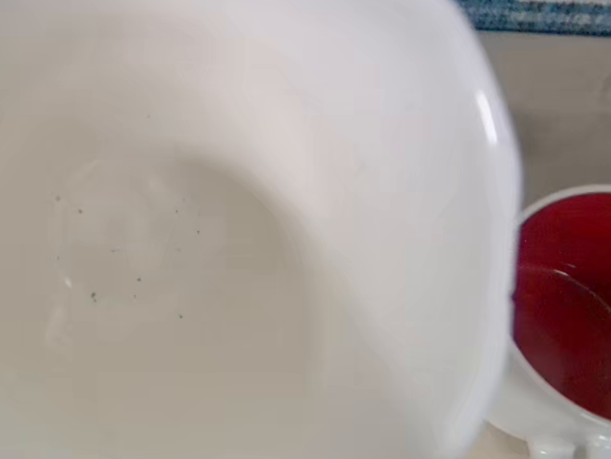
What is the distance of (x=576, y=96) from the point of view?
0.36m

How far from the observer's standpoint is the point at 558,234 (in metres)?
0.27

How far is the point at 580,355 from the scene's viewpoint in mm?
300

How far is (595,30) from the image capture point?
1.315 ft

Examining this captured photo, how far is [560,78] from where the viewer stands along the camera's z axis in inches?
14.36

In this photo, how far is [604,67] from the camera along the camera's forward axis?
1.209 ft

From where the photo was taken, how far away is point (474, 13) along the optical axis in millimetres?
395

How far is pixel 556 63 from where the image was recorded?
368mm
